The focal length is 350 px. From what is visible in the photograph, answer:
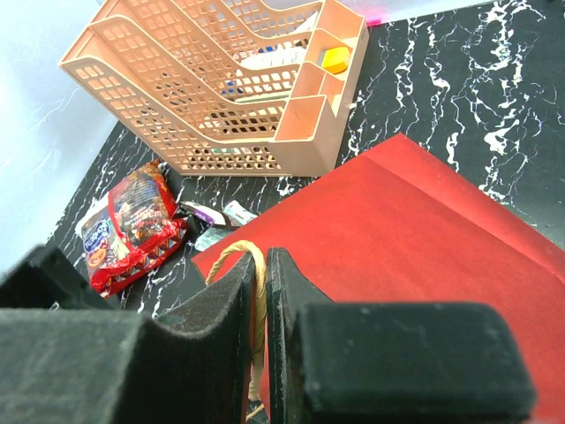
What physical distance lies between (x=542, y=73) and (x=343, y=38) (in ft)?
1.102

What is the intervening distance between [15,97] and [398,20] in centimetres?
80.0

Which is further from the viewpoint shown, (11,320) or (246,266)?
(246,266)

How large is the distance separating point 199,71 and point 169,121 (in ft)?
0.530

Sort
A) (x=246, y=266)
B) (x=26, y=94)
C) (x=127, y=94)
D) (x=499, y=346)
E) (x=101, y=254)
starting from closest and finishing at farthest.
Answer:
1. (x=499, y=346)
2. (x=246, y=266)
3. (x=127, y=94)
4. (x=101, y=254)
5. (x=26, y=94)

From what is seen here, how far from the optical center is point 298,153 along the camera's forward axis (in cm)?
50.1

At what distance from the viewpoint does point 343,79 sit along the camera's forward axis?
587 millimetres

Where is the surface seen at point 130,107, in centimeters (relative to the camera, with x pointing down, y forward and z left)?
(-16.3, 52.1, 23.1)

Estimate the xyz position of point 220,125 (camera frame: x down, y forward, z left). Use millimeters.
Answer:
(-167, 649, 118)

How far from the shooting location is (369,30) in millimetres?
665

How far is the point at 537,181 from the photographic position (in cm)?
40.6

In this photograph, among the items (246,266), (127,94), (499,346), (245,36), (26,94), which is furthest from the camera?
(26,94)

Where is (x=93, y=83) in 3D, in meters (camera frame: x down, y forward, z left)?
(-0.187, 0.489, 0.270)

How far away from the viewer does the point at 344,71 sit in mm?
594

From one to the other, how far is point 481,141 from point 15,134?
0.889 metres

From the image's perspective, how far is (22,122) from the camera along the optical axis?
74.7 cm

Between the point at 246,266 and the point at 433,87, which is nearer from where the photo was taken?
the point at 246,266

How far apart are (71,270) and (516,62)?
61.7 centimetres

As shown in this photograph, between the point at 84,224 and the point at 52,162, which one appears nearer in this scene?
the point at 84,224

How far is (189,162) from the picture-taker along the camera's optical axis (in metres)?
0.629

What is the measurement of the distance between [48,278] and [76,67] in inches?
12.77

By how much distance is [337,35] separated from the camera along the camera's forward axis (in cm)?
64.9

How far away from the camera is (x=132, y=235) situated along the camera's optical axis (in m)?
0.581
